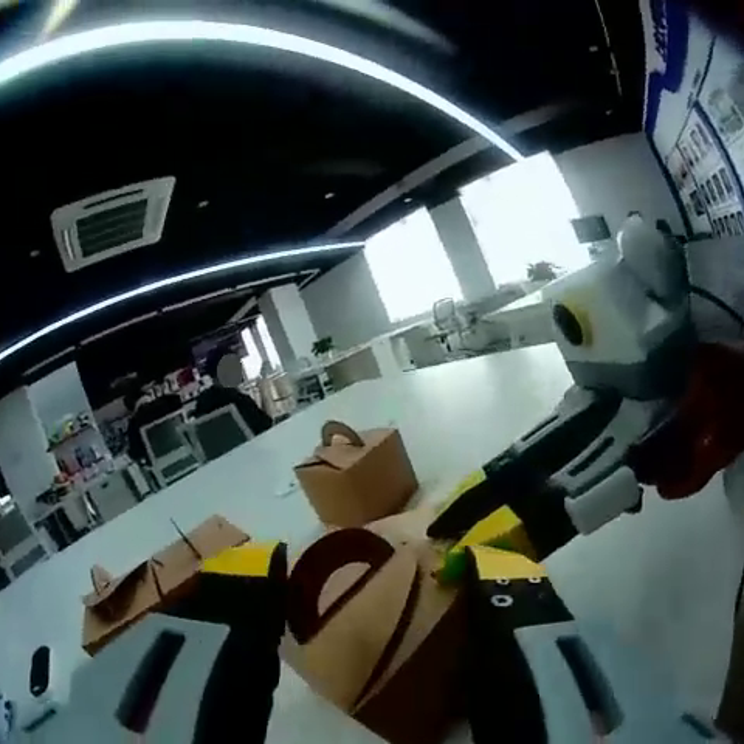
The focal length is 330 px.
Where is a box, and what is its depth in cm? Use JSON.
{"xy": [360, 479], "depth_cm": 33.2}
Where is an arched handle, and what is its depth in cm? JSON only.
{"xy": [332, 430], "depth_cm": 38.3}
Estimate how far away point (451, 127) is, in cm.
245.0
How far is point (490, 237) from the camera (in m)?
3.874
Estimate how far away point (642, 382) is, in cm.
10.7
